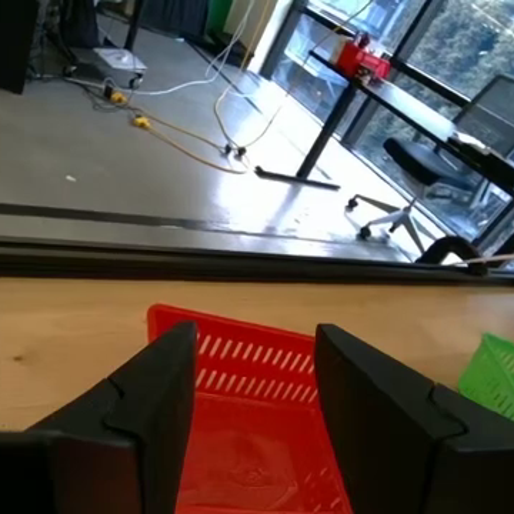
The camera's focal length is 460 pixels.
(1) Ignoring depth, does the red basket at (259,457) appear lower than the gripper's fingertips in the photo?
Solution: Yes.
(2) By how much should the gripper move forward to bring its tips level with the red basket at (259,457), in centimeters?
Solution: 12.3 centimeters in the pointing direction.
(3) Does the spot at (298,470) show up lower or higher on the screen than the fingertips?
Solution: In the picture, the spot at (298,470) appears lower than the fingertips.
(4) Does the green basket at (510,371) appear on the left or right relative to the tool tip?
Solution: The green basket at (510,371)? right.
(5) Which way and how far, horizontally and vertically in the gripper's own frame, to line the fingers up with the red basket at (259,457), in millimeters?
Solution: The gripper should go 18 millimeters right and 149 millimeters down.
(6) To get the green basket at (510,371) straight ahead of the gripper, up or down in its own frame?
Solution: Move down.
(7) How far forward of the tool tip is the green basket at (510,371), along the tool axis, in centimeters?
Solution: It's 26.0 centimeters.
